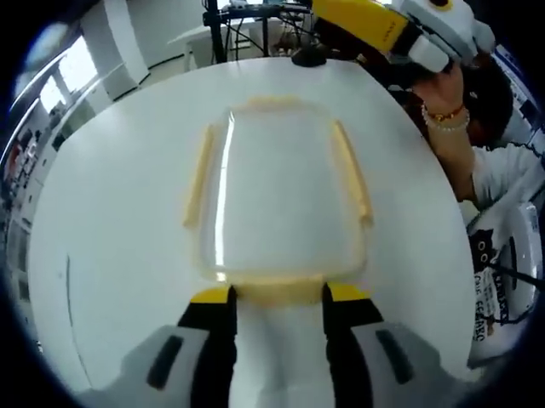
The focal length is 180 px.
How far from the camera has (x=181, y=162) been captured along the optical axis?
6.81 inches

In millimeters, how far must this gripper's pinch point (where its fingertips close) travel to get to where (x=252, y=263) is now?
17

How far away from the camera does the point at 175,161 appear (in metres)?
0.175

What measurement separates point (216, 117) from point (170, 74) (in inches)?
137.82

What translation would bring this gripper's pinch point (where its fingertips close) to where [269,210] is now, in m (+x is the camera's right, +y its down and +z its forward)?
(-0.004, -0.045, 0.022)

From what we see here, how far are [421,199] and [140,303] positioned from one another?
0.299 metres

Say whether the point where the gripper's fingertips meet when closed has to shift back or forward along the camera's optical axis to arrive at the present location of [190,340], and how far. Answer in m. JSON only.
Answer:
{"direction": "back", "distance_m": 0.077}

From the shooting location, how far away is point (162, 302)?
11.1 centimetres

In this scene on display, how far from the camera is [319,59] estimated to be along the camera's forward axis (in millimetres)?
286

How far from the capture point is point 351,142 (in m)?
0.181

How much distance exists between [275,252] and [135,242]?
138 millimetres

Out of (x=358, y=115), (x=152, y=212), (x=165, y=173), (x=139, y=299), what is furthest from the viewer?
(x=358, y=115)

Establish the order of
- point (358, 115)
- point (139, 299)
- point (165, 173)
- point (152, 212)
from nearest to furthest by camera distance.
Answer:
point (139, 299), point (152, 212), point (165, 173), point (358, 115)

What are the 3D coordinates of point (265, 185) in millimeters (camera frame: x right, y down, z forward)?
(-10, -15, 156)

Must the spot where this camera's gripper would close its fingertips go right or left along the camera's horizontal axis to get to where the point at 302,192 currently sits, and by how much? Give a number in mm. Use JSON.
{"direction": "right", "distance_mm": 25}

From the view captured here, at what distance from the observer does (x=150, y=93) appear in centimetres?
28.4

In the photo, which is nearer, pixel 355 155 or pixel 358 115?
pixel 355 155

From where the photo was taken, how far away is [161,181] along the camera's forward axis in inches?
6.44

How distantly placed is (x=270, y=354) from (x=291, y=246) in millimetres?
86

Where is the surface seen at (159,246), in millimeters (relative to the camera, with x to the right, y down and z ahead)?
(-105, 38, 133)

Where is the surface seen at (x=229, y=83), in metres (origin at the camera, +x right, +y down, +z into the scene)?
(-0.082, -0.207, 0.253)

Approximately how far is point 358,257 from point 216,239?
0.113 m

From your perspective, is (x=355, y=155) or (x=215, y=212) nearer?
(x=215, y=212)

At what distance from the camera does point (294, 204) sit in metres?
0.148

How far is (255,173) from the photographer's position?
0.532 ft

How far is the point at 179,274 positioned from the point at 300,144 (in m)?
0.167
